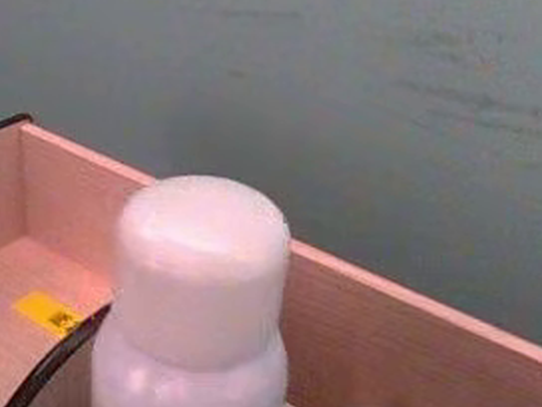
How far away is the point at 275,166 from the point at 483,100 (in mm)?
100

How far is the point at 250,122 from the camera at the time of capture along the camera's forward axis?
0.361m

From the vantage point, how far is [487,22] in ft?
0.944

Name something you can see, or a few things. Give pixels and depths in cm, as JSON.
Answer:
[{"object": "cleanser", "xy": [194, 374], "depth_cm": 16.1}]

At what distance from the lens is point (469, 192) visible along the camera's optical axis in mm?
318

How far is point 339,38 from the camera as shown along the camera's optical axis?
0.320 m

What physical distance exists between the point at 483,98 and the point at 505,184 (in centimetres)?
3.4

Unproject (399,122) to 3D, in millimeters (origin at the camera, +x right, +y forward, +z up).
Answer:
(50, 321, 32)

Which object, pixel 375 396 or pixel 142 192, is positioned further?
pixel 375 396

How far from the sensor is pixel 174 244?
14.9 centimetres

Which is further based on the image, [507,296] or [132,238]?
[507,296]

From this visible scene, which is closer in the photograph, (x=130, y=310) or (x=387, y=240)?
(x=130, y=310)

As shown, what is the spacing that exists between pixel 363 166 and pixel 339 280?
0.104 metres

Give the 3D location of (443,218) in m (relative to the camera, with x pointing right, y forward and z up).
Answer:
(0.068, 0.328, -0.006)

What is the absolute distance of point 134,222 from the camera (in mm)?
152

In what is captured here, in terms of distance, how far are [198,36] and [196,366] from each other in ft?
0.744

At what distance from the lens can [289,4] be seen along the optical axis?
32.6 cm

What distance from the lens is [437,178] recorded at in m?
0.323
